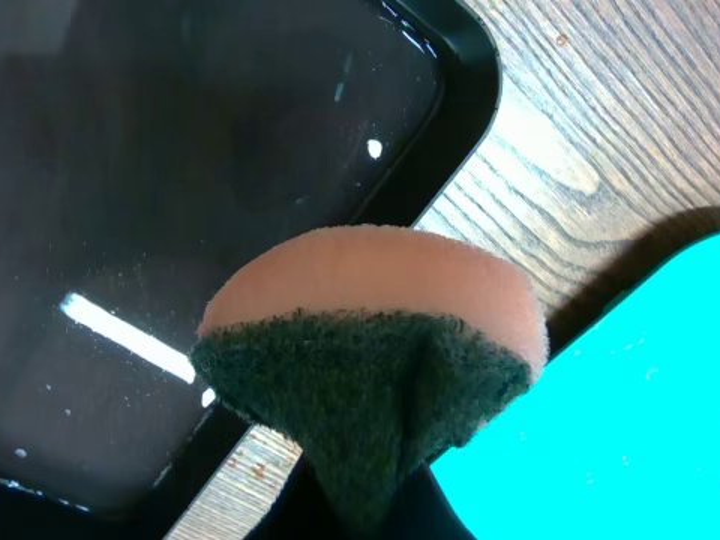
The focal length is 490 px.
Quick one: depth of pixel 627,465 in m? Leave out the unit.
0.261

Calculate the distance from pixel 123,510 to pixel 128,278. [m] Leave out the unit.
0.125

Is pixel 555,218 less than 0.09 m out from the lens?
no

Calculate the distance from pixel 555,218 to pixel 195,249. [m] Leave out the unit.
0.146

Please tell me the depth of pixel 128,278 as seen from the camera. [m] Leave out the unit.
0.189

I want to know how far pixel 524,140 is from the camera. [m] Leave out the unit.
0.188

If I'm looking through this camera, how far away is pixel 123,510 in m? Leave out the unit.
0.234

